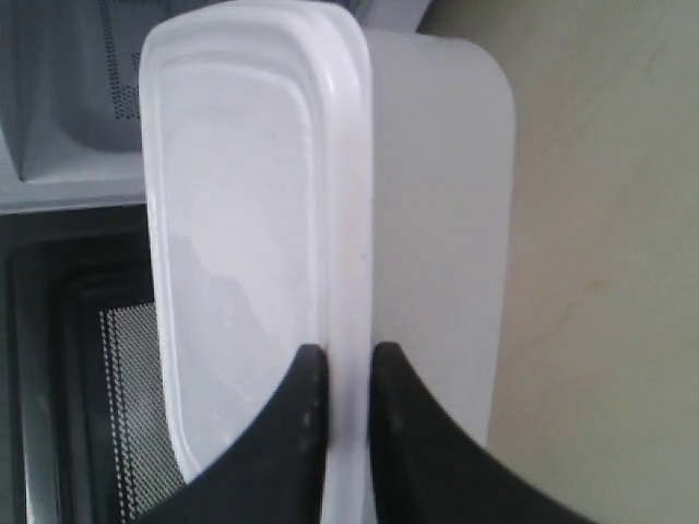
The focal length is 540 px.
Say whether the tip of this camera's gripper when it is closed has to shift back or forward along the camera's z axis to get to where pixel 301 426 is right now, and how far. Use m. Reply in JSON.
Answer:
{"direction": "back", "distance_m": 0.037}

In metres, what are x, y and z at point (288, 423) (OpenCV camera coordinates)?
(-0.009, 0.029, 0.084)

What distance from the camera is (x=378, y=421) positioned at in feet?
0.33

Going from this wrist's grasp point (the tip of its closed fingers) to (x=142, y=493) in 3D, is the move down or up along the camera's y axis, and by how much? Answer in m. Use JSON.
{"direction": "down", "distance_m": 0.098}

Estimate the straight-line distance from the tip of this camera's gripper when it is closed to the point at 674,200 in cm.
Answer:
13.5

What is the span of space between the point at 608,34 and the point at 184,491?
0.20 meters

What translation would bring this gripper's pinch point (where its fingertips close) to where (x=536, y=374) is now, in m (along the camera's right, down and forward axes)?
(0.090, 0.033, 0.137)

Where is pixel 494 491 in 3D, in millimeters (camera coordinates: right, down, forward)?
(18, 30, 65)

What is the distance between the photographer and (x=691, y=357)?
0.18 meters

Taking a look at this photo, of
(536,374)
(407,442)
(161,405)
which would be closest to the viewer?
(407,442)

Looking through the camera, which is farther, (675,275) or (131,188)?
(131,188)

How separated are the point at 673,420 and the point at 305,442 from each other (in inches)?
6.78

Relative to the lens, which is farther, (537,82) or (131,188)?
(131,188)

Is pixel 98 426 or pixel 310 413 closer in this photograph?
pixel 310 413

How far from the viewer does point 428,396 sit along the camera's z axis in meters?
0.09

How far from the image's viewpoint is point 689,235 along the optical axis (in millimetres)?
180

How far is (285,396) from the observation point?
92mm

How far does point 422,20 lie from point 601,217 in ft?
0.53

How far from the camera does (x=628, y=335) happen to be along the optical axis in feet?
0.68

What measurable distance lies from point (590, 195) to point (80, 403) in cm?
26.5

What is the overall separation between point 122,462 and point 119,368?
0.05 metres

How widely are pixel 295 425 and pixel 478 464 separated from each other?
0.091ft

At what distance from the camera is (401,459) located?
0.07 metres

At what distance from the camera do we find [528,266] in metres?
0.25

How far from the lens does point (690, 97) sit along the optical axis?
6.84 inches

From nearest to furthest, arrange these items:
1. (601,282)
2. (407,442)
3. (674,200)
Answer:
(407,442), (674,200), (601,282)

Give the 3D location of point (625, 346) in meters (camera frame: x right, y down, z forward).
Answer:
(0.107, 0.041, 0.209)
